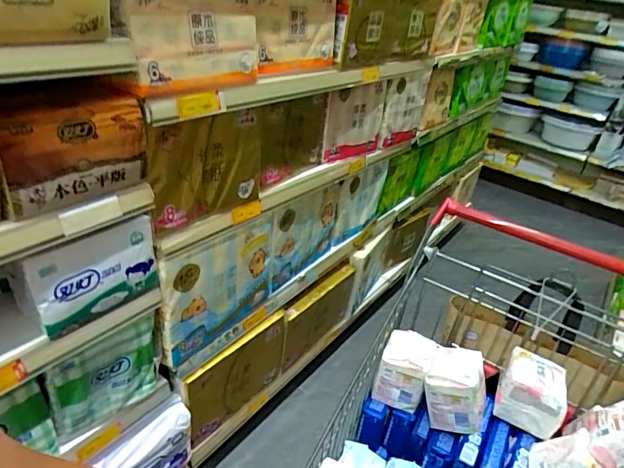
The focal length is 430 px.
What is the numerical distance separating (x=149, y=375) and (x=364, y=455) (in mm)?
537

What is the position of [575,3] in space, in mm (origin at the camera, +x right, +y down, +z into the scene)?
(1380, -1208, 2226)

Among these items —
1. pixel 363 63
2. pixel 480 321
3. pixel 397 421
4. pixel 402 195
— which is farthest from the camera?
pixel 402 195

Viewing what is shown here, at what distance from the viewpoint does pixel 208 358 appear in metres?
1.108

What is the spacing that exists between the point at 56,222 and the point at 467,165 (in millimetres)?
2002

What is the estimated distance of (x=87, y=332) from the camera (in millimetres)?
810

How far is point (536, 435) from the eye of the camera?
72.3cm

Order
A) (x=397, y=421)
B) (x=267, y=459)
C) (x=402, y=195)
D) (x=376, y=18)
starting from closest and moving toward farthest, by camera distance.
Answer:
(x=397, y=421) < (x=376, y=18) < (x=267, y=459) < (x=402, y=195)

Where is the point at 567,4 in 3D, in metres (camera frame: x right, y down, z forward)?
(1.357, -1.219, 2.257)

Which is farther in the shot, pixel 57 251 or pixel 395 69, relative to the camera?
pixel 395 69

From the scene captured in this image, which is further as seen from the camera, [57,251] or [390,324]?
[390,324]

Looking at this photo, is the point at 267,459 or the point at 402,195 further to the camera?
the point at 402,195

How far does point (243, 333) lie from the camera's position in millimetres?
1202

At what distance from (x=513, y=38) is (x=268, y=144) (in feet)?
4.921

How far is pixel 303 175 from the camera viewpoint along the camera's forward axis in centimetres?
117.6

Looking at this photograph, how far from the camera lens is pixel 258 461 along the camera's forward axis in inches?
54.38

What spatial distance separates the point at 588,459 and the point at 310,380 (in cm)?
111.6

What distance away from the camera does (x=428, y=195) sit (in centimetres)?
192.7

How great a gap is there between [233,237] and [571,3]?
90.34 inches

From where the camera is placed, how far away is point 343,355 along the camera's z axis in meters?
1.805

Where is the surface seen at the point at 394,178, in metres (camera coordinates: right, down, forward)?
(0.315, -0.213, 1.629)

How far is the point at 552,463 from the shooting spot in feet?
2.166

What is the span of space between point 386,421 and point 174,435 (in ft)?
1.937
